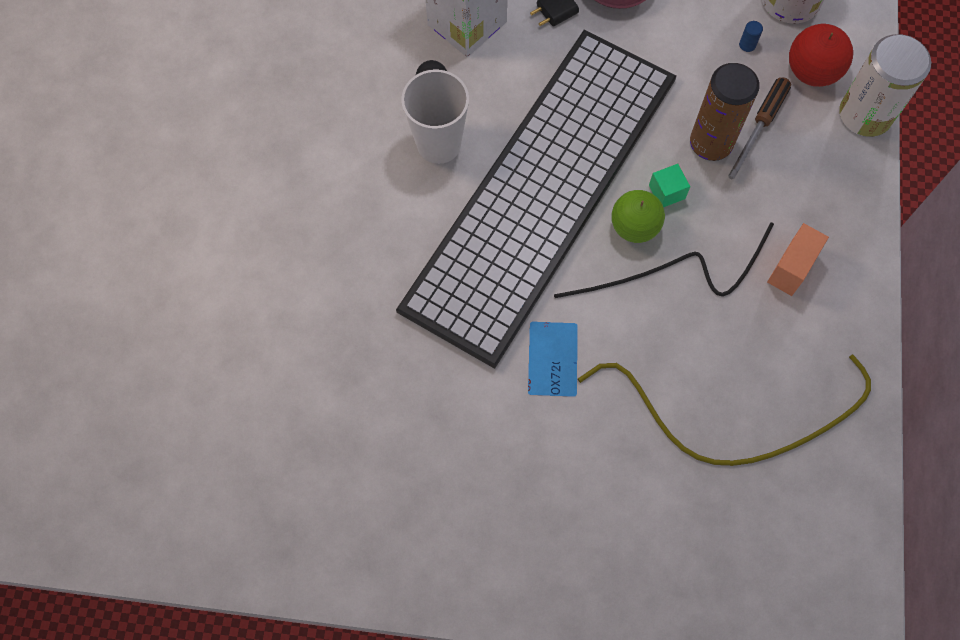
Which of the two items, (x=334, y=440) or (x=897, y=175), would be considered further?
(x=897, y=175)

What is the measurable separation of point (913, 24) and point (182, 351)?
193.8 cm

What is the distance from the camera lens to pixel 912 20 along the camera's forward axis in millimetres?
2418

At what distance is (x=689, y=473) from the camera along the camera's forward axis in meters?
1.140

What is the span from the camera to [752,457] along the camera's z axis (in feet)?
3.744

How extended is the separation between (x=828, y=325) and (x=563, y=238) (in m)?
0.315

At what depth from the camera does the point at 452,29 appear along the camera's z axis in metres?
1.290

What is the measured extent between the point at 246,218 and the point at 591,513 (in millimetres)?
524

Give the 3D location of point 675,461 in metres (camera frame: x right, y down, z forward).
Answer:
(0.211, 0.153, 1.144)

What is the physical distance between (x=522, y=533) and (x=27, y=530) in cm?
52.5

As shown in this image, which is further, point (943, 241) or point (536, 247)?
point (943, 241)

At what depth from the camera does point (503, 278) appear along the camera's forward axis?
119.9 cm

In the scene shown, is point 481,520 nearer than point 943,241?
Yes

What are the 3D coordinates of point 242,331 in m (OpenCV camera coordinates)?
(-0.269, 0.013, 1.197)

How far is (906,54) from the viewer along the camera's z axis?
46.25 inches

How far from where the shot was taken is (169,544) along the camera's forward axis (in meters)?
1.117

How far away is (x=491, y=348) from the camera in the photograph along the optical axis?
117.1 centimetres

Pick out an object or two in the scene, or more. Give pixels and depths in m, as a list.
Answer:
- keyboard [536, 199]: 1.236 m
